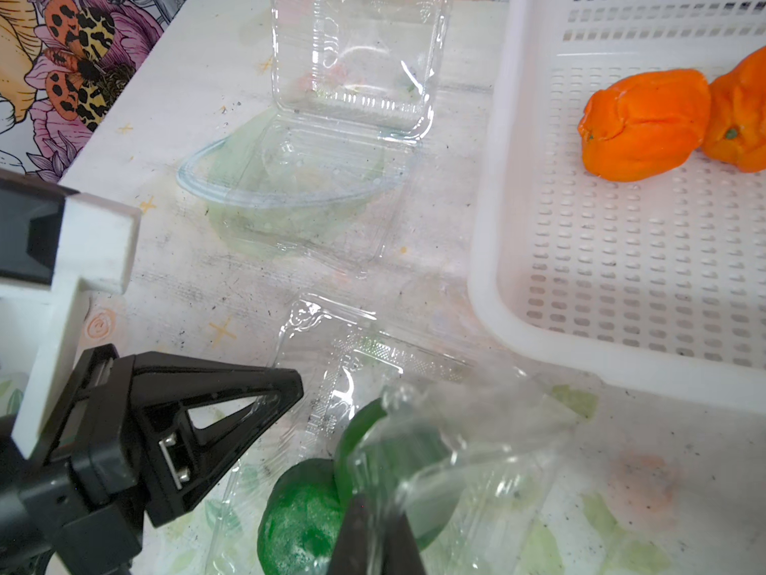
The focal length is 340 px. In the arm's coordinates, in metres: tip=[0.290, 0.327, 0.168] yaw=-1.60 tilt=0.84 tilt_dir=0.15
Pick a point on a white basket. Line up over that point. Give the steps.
White basket: at (686, 283)
Spot straight below the gripper: (373, 506)
Offset right in the image ≈ 0.197 m
Offset up in the image ≈ 0.119 m
Image right, in the arm's axes = (cos(yaw), sin(yaw)) = (cos(-1.60), sin(-1.60)) = (-0.029, -1.000)
Image up, in the arm's axes = (-sin(yaw), cos(yaw)) = (1.000, -0.029)
Move = offset right × image right + offset up × image up = 0.197 × (-0.029, -1.000) + 0.119 × (1.000, -0.029) = (0.113, -0.200) m
New position = tip + move = (0.290, 0.327) + (0.113, -0.200) = (0.403, 0.127) m
Length of the move = √(0.113² + (-0.200)²) = 0.230 m
Lined up before moving (within 0.02 m)? 0.230 ≥ 0.02, so no
